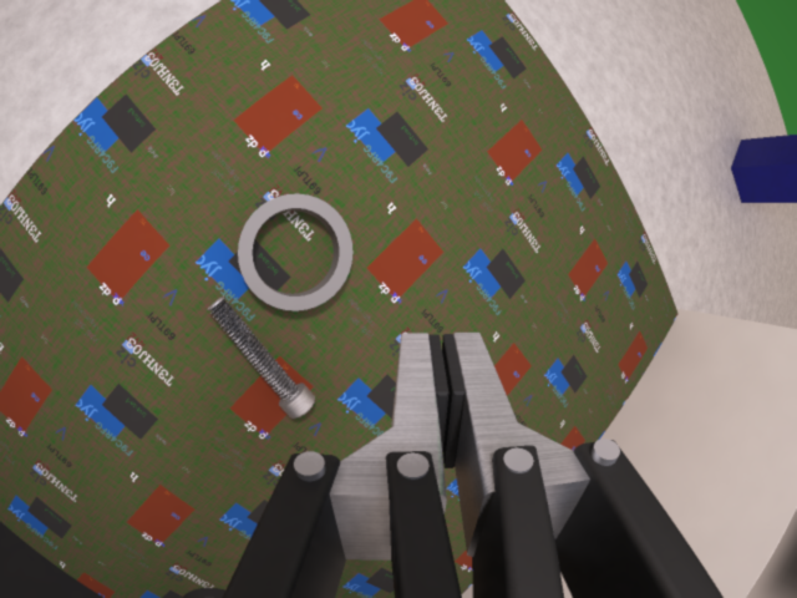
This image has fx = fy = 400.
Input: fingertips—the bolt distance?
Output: Approx. 0.273 m.
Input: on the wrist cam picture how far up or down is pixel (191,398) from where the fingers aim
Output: Down 0.181 m.
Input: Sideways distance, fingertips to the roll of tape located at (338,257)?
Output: Left 0.061 m.
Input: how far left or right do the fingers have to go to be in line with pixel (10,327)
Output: Left 0.375 m.
